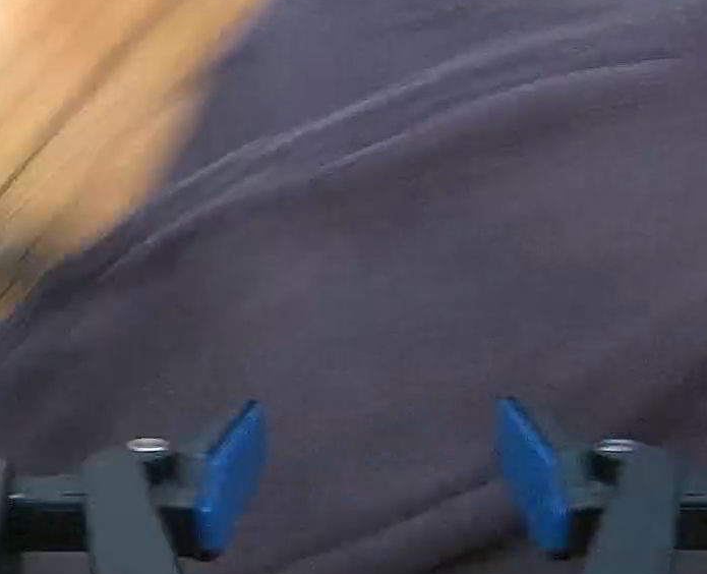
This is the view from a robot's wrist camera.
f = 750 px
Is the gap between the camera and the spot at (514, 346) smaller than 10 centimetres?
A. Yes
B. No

B.

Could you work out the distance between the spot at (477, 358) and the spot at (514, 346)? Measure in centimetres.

1.0 centimetres.

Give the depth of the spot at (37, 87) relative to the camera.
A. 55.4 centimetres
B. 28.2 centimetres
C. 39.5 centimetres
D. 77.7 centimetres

C.

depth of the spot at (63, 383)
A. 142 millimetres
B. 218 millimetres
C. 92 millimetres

B.

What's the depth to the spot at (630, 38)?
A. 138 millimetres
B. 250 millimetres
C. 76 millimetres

B.

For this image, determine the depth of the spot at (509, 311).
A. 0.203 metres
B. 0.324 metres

A.

